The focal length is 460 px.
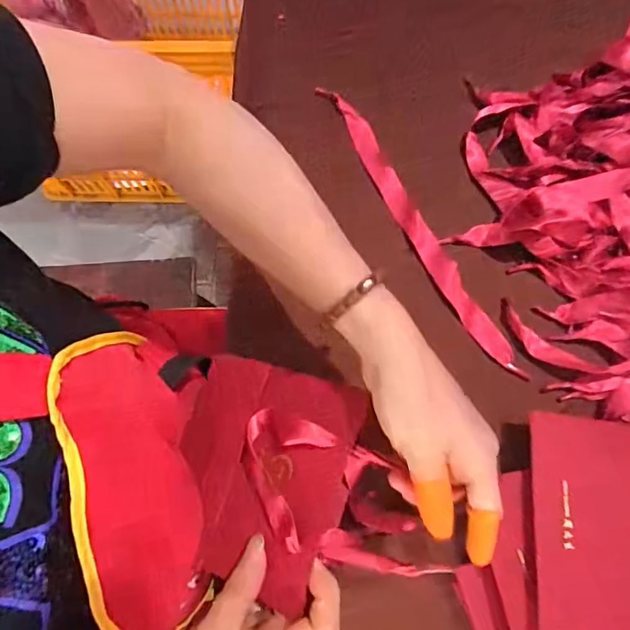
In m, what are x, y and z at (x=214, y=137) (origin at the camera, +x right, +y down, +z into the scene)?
(-0.050, -0.089, 0.230)

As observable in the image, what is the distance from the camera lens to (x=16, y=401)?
0.175 meters

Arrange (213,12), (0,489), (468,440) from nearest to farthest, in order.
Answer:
(0,489) → (468,440) → (213,12)

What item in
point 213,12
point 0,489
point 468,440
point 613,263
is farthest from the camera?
point 213,12

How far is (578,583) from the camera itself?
29.0cm

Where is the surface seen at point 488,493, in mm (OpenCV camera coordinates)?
(96, 100, 257)

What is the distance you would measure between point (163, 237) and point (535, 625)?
0.913m

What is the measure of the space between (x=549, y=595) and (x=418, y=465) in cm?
13.3

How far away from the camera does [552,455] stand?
323 mm

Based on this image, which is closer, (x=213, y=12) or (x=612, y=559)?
(x=612, y=559)

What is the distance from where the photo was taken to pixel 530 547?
30.7 cm

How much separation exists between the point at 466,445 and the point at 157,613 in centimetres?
17.9

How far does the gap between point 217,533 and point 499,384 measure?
0.782ft

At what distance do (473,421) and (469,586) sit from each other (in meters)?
0.142

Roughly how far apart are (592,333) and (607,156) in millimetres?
146

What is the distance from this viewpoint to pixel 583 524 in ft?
0.997

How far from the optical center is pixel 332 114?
0.435 m

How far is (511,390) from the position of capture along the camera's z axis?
0.366m

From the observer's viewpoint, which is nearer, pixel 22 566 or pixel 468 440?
pixel 22 566

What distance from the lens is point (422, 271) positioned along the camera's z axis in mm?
394

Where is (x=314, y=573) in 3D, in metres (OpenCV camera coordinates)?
(0.000, 0.146, 0.260)

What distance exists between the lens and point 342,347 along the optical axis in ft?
1.232
